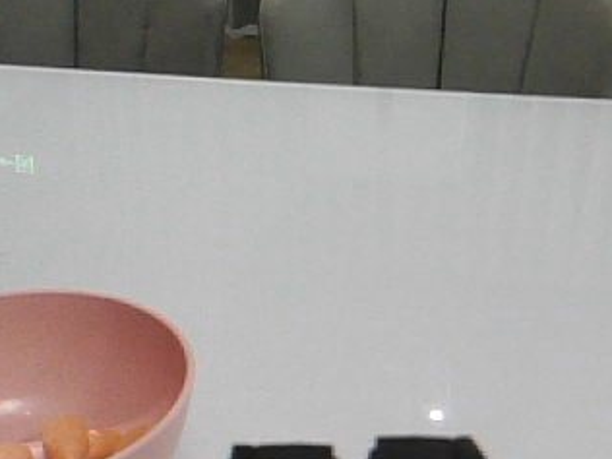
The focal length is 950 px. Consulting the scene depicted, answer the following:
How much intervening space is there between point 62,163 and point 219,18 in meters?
0.601

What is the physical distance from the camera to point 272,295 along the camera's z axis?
1.749ft

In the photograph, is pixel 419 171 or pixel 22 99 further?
pixel 22 99

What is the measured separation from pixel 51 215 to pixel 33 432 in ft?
0.849

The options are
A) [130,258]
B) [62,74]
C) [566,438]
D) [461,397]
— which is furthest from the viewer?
[62,74]

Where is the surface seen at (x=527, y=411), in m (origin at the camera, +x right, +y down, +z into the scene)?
(0.103, 0.084, 0.437)

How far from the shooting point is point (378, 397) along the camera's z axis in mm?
443

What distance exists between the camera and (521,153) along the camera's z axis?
2.467 feet

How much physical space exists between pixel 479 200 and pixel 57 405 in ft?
1.188

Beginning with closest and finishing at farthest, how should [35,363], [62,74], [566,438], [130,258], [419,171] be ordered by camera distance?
1. [35,363]
2. [566,438]
3. [130,258]
4. [419,171]
5. [62,74]

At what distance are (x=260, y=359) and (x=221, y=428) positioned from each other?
0.193 feet

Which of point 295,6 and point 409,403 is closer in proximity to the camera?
point 409,403

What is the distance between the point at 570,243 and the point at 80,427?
34.6 cm

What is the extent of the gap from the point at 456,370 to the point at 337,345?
0.061 metres

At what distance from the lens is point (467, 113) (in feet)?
2.767

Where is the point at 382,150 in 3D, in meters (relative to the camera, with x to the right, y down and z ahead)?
(0.061, -0.063, 0.754)

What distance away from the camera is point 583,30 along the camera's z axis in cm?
116.7

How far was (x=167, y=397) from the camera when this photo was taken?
379 millimetres

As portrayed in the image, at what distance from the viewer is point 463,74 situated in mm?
1284

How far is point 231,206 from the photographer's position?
64.4 centimetres

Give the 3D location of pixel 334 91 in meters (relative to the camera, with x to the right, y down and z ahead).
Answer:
(0.026, -0.129, 0.896)

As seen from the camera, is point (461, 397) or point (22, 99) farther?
point (22, 99)

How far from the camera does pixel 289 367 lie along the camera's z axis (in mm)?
466
